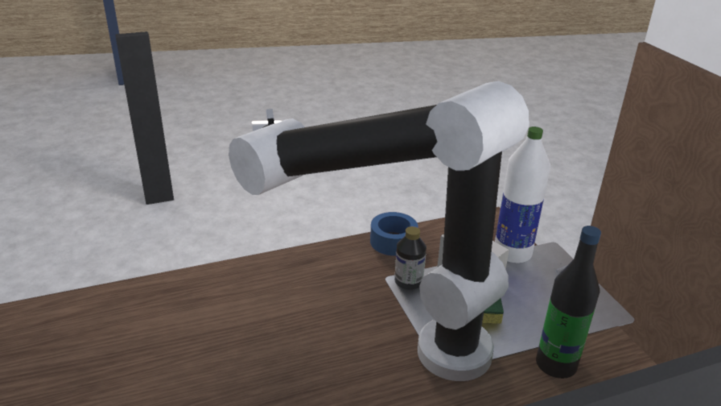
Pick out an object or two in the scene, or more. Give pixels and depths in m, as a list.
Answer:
- bottle (523, 197): 1.373 m

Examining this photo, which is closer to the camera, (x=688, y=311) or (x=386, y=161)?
(x=386, y=161)

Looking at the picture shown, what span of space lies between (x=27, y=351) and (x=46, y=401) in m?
0.140

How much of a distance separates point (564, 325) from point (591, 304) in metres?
0.061

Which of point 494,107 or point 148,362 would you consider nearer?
point 494,107

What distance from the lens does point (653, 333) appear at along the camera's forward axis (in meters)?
1.684

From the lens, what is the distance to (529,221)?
4.606ft

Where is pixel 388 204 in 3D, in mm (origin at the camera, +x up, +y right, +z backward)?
(-5, 121, -2833)

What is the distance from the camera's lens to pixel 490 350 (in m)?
1.185

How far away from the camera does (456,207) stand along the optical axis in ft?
3.340

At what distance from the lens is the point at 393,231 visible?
61.19 inches

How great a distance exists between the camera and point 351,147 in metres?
1.038

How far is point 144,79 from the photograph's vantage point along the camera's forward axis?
8.192 ft

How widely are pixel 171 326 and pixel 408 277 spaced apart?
0.486 metres

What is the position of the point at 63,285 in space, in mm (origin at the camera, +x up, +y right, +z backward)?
(-296, -1063, -2323)

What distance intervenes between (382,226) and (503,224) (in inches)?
11.11

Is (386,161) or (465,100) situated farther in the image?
(386,161)

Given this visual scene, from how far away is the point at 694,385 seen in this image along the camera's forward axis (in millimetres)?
710
